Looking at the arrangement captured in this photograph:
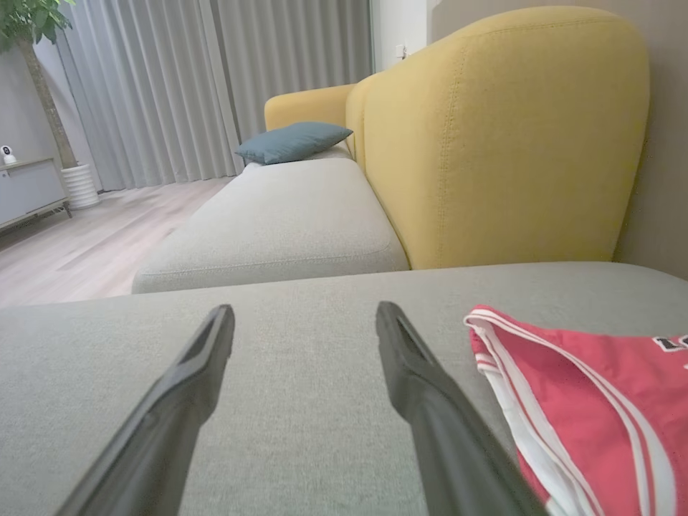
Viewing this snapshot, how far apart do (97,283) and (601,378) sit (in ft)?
5.782

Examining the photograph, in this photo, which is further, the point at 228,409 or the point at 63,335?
the point at 63,335

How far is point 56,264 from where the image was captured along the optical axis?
1.712 meters

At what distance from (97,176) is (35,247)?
1986 mm

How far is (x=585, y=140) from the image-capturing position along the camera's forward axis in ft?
1.767

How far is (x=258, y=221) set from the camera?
784 mm

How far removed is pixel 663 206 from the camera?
542 millimetres

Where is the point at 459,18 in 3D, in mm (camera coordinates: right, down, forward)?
(404, -843, 1350)

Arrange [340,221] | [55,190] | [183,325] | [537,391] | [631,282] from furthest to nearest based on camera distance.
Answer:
[55,190] → [340,221] → [631,282] → [183,325] → [537,391]

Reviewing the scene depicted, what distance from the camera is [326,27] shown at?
3.375 metres

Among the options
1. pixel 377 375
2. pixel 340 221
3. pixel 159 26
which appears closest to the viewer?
pixel 377 375

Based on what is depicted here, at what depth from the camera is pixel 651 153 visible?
0.555 meters

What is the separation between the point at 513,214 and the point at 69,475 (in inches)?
24.21

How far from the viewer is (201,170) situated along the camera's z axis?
12.289 ft

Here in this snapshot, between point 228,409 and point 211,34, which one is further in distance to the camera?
point 211,34

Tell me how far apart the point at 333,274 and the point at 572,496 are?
503mm

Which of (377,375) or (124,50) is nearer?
(377,375)

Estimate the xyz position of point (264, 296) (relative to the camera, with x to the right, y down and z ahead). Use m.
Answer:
(-0.101, 0.049, 0.440)

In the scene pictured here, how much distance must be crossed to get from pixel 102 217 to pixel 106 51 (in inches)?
72.98

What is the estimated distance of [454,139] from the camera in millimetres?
547

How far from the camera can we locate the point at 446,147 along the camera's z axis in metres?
0.556

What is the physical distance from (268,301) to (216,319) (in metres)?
0.335

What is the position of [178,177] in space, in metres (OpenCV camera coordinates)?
(-1.811, -0.890, 3.756)
